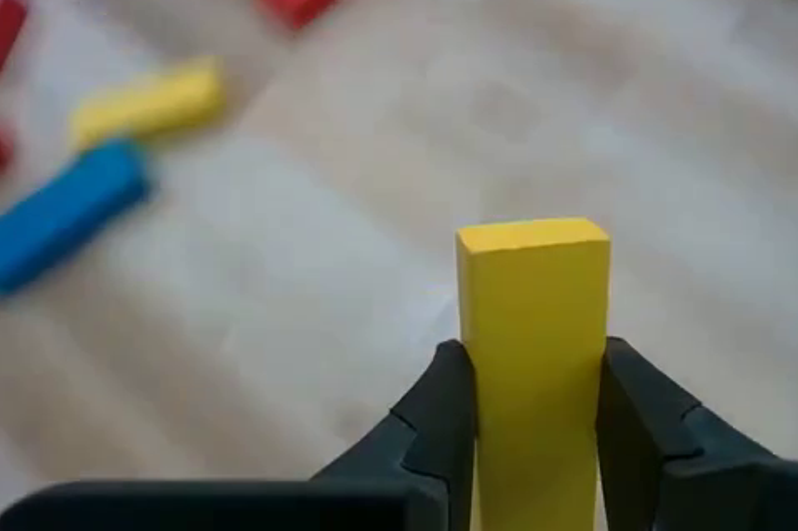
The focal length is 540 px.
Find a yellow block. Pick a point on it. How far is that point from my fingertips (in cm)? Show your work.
Where the fingertips would meet: pixel (511, 370), depth ~ 10.9 cm
Yellow block: pixel (174, 100), depth ~ 26.2 cm
Ahead = object depth - fingertip depth = 26.2 - 10.9 = 15.3 cm
Right of the fingertips ~ -15.0 cm
Down from the fingertips ~ -10.6 cm
Distance = sqrt(ahead**2 + right**2 + down**2) = sqrt(15.3**2 + (-15.0)**2 + (-10.6)**2) = 23.9 cm
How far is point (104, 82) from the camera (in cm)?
29.1
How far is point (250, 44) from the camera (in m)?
0.289
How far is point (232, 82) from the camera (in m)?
0.282
